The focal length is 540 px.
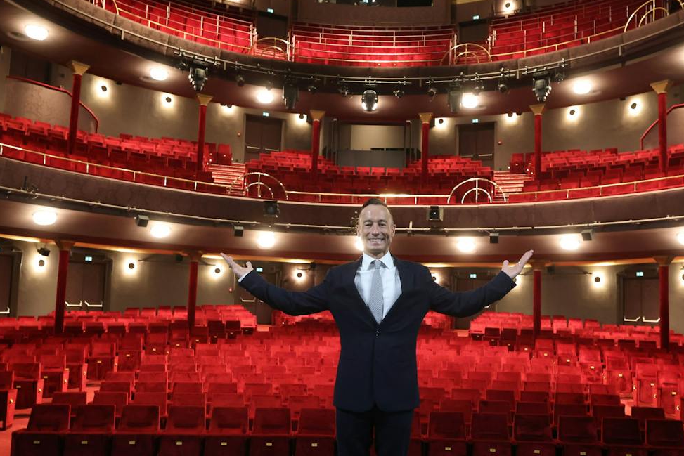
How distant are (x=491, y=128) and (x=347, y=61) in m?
6.31

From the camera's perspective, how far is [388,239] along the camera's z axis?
2.08 m

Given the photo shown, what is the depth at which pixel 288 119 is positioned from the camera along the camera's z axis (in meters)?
22.4

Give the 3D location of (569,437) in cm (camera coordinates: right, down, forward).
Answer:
(240, 220, 539)

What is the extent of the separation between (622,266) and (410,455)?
47.4 ft

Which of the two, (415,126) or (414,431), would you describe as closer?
(414,431)

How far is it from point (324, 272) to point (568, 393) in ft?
46.2

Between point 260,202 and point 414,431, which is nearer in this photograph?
point 414,431

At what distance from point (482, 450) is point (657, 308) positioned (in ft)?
44.3

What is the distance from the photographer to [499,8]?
2185cm

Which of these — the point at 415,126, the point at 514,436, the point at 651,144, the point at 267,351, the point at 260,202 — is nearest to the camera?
the point at 514,436

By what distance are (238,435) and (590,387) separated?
4.81 m

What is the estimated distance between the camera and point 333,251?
50.6 feet

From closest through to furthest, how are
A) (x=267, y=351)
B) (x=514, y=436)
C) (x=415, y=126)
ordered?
(x=514, y=436) < (x=267, y=351) < (x=415, y=126)

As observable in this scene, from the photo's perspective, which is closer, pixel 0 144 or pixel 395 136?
pixel 0 144

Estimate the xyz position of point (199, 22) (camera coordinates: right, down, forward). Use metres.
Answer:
(-5.04, -7.37, 20.46)

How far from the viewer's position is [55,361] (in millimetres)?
9255

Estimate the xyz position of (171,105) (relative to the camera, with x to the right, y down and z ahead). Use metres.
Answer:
(-6.14, -4.42, 20.53)

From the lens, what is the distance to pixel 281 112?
2140 centimetres

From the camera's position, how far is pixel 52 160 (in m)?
12.6

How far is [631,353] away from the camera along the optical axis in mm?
10974

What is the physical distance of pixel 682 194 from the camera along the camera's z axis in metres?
10.9

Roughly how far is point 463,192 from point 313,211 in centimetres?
500
